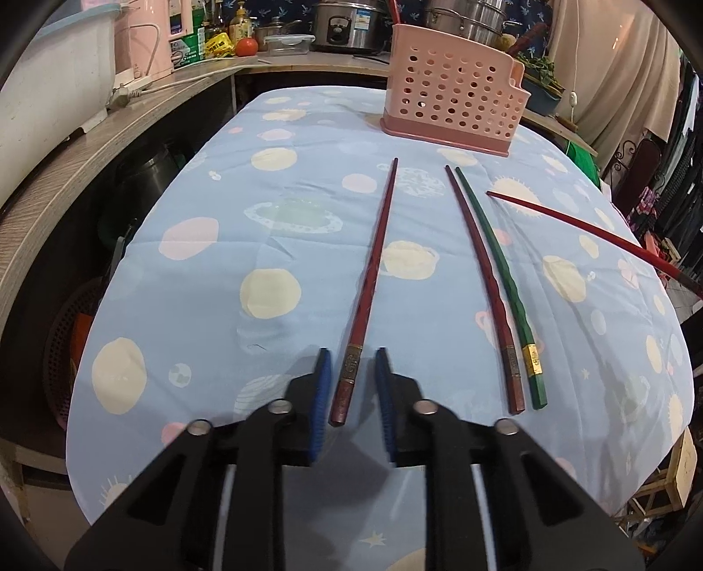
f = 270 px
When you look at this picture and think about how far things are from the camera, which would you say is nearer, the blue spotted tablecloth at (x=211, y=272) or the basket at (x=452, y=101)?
The blue spotted tablecloth

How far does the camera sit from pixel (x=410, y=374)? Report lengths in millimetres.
127 mm

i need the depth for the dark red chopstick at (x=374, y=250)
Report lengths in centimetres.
17 cm

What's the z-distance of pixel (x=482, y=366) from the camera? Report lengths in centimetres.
13 cm

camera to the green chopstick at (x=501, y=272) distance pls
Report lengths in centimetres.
17 cm

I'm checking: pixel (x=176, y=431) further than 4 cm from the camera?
Yes

